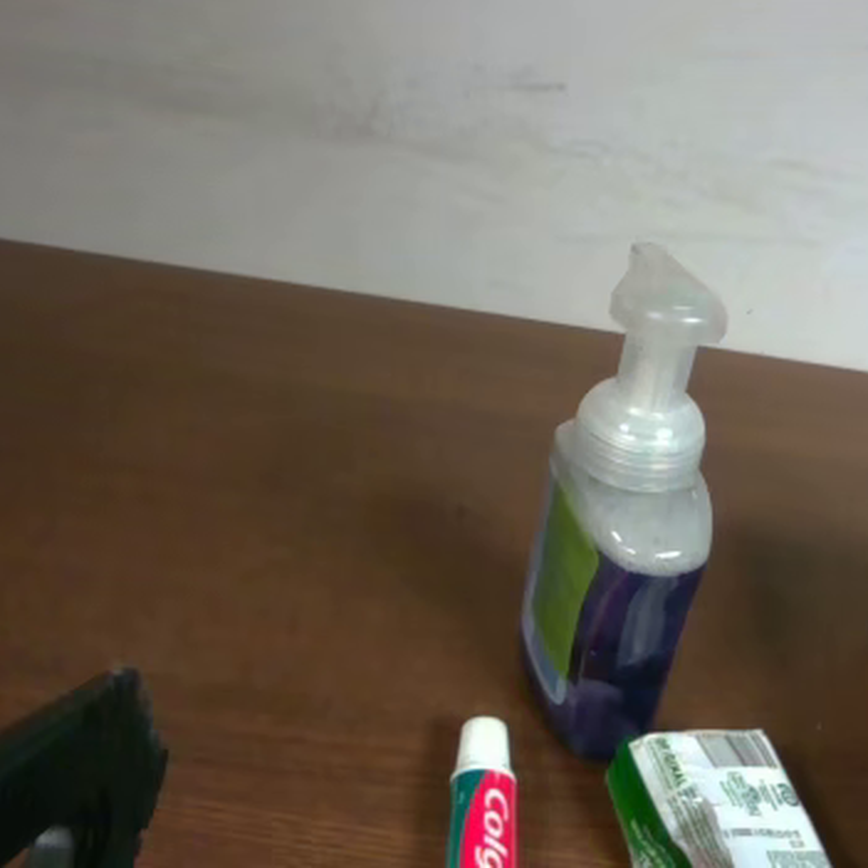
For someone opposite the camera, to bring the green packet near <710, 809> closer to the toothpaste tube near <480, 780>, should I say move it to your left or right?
Right.
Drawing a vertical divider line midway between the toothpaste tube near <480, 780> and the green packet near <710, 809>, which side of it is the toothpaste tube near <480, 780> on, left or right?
Left.
